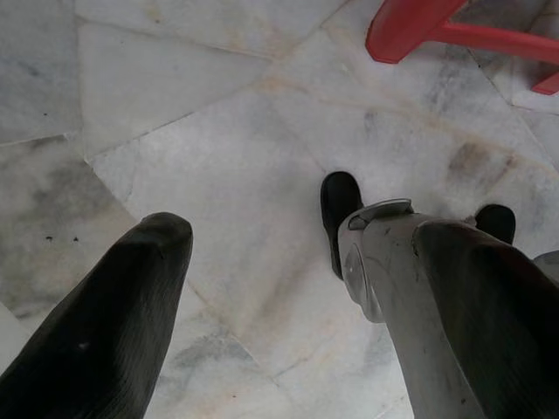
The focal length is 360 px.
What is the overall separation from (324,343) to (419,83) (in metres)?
0.490

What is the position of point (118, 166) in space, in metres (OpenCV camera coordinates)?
(-0.291, -0.077, 0.626)

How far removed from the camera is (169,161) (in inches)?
24.53

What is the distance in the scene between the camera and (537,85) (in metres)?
0.587

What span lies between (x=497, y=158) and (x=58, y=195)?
78.0 centimetres

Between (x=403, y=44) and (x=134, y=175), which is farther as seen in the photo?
(x=134, y=175)

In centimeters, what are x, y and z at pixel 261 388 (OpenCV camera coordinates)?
(-4.1, 33.4, 66.5)

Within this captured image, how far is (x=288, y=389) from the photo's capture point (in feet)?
2.182

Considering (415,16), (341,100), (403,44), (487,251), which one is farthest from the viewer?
(341,100)

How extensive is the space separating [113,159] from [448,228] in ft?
2.098

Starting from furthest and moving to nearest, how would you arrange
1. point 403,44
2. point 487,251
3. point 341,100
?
point 341,100 → point 403,44 → point 487,251

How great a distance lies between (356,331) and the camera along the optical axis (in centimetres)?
64.9

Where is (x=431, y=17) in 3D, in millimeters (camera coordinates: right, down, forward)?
(182, -237, 436)

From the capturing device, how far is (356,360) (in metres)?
0.656

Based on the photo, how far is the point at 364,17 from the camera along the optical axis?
59.3 centimetres

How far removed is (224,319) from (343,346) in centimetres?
22.3

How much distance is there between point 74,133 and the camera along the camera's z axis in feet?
2.042

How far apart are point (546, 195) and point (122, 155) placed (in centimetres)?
75.1

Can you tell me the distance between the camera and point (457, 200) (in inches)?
24.80

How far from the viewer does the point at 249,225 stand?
2.076 feet

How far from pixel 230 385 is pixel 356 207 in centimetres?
40.6

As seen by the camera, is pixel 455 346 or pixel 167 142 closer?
pixel 455 346
